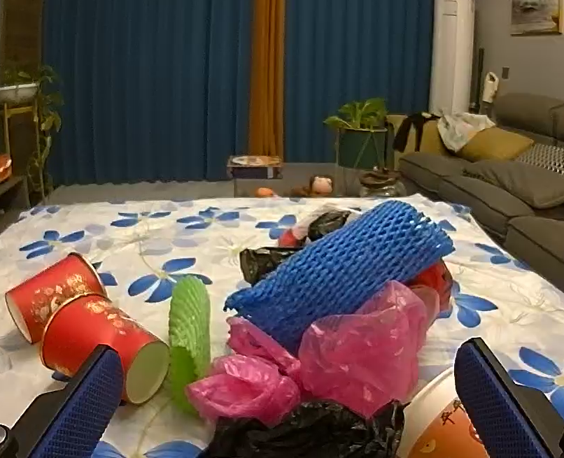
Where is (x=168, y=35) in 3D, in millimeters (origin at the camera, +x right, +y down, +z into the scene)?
(-859, -1466, 2921)

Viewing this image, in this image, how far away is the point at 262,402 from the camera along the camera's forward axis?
0.247 metres

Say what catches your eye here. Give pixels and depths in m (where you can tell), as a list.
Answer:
- white-and-orange paper cup [448, 454]: 0.195 m
- pink plastic bag [336, 363]: 0.242 m
- green foam net [187, 332]
- blue foam net [343, 269]

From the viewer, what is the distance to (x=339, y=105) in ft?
10.834

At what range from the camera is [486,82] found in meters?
3.038

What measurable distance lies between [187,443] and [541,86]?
309.7 centimetres

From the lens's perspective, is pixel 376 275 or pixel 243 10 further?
pixel 243 10

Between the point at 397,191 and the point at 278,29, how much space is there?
7.932ft

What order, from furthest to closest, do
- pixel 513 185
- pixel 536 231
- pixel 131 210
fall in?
1. pixel 513 185
2. pixel 536 231
3. pixel 131 210

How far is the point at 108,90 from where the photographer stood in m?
2.974

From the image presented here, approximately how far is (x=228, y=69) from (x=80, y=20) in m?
1.257

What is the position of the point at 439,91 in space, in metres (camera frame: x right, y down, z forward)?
(1.269, -1.111, 3.162)

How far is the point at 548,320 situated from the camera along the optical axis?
386 millimetres

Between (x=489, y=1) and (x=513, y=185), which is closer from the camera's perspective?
(x=513, y=185)

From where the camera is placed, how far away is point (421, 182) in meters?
2.423

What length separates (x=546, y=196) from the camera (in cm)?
164.3

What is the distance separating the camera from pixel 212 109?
3.164m

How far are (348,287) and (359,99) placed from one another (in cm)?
324.6
